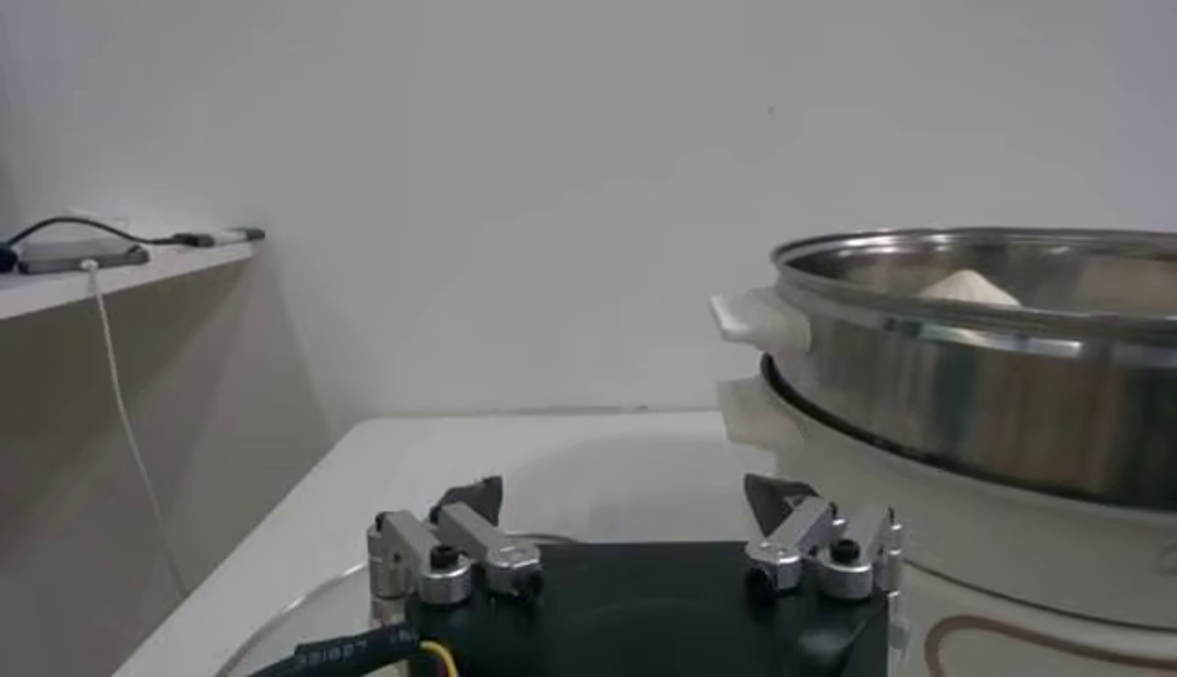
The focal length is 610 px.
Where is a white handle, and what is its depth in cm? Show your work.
Position in the image: (758, 321)
Endpoints: (717, 325), (805, 318)
Span in pixels = √((805 − 717)² + (325 − 318)²) = 88 px
Actual span ≈ 4.5 cm
Distance from the camera = focal length × actual span ÷ span in pixels = 610 × 4.5 ÷ 88 = 31.2 cm
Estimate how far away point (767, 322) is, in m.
0.316
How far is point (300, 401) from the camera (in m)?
0.711
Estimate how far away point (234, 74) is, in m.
0.614
